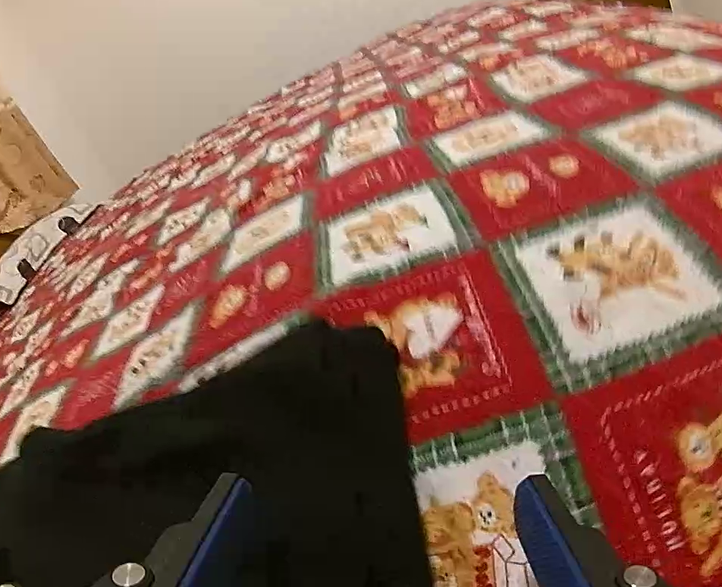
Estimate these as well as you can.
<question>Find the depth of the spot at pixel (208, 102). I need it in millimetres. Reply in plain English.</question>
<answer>The distance from the camera to the spot at pixel (208, 102) is 2160 mm.</answer>
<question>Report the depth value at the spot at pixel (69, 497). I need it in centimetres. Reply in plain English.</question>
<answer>The distance from the camera to the spot at pixel (69, 497) is 18.3 cm.</answer>
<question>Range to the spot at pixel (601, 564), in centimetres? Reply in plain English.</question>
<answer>Seen from the camera, the spot at pixel (601, 564) lies at a depth of 6.8 cm.</answer>
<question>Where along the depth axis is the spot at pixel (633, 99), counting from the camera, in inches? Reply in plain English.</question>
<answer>Measured from the camera, the spot at pixel (633, 99) is 11.6 in away.</answer>
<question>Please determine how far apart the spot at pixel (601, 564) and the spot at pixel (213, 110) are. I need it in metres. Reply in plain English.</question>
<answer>As the crow flies, the spot at pixel (601, 564) to the spot at pixel (213, 110) is 2.471 m.</answer>
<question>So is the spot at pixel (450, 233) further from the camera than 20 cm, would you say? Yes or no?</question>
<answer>yes</answer>
